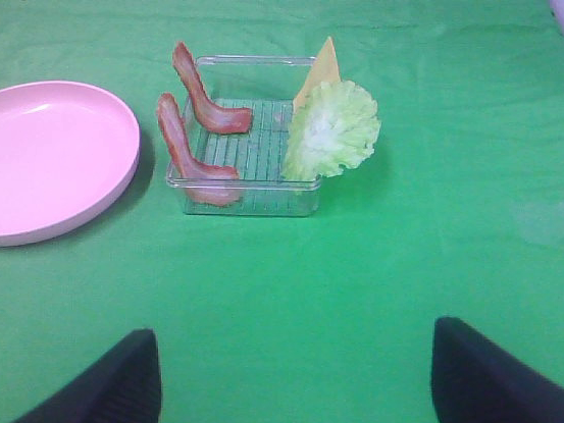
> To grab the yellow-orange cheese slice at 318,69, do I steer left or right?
Right
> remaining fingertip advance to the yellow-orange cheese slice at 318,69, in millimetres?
424 mm
